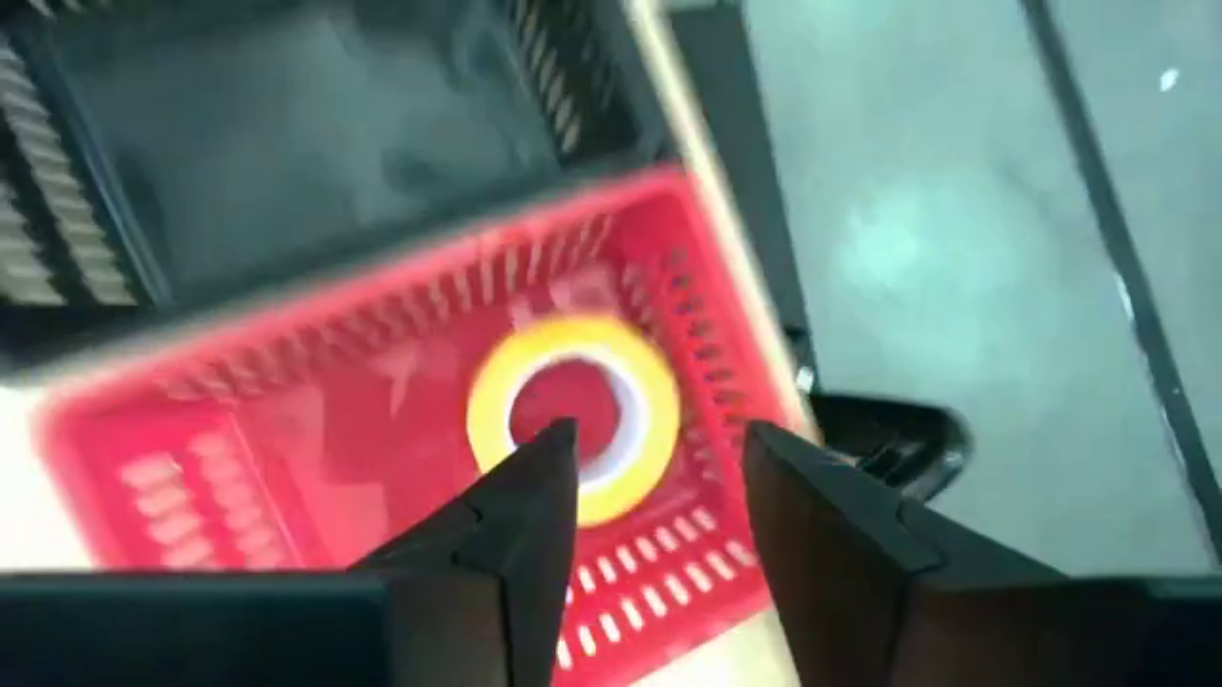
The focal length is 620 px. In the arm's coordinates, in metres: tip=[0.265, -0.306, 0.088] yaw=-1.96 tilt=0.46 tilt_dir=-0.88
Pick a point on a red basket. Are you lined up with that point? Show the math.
Red basket: at (264, 451)
Spot straight below the gripper: (573, 412)
Gap right in the image ~ -0.093 m
Gap up in the image ~ -0.010 m
Image right, in the arm's axes = (cos(yaw), sin(yaw)) = (cos(-1.96), sin(-1.96)) = (-0.379, -0.925)
Image up, in the arm's axes = (-sin(yaw), cos(yaw)) = (0.925, -0.379)
Move = gap right * image right + gap up * image up = -0.093 * (-0.379, -0.925) + (-0.010) * (0.925, -0.379) = (0.026, 0.090) m
New position = tip + move = (0.265, -0.306) + (0.026, 0.090) = (0.291, -0.216) m
Distance to move = sqrt(0.026**2 + 0.090**2) = 0.094 m
Lined up (within 0.02 m)? 0.094 >= 0.02, so no
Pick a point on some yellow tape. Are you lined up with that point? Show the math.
Yellow tape: at (592, 340)
Spot straight below the gripper: (573, 412)
Gap right in the image ~ 0.001 m
Gap up in the image ~ 0.023 m
Image right, in the arm's axes = (cos(yaw), sin(yaw)) = (cos(-1.96), sin(-1.96)) = (-0.379, -0.925)
Image up, in the arm's axes = (-sin(yaw), cos(yaw)) = (0.925, -0.379)
Move = gap right * image right + gap up * image up = 0.001 * (-0.379, -0.925) + 0.023 * (0.925, -0.379) = (0.021, -0.010) m
New position = tip + move = (0.265, -0.306) + (0.021, -0.010) = (0.286, -0.316) m
Distance to move = sqrt(0.021**2 + (-0.010)**2) = 0.023 m
Lined up (within 0.02 m)? 0.023 >= 0.02, so no
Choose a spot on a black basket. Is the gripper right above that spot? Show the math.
Black basket: at (226, 159)
Spot straight below the gripper: (573, 412)
Gap right in the image ~ -0.106 m
Gap up in the image ~ 0.076 m
Image right, in the arm's axes = (cos(yaw), sin(yaw)) = (cos(-1.96), sin(-1.96)) = (-0.379, -0.925)
Image up, in the arm's axes = (-sin(yaw), cos(yaw)) = (0.925, -0.379)
Move = gap right * image right + gap up * image up = -0.106 * (-0.379, -0.925) + 0.076 * (0.925, -0.379) = (0.110, 0.069) m
New position = tip + move = (0.265, -0.306) + (0.110, 0.069) = (0.375, -0.237) m
Distance to move = sqrt(0.110**2 + 0.069**2) = 0.130 m
Lined up (within 0.02 m)? 0.130 >= 0.02, so no
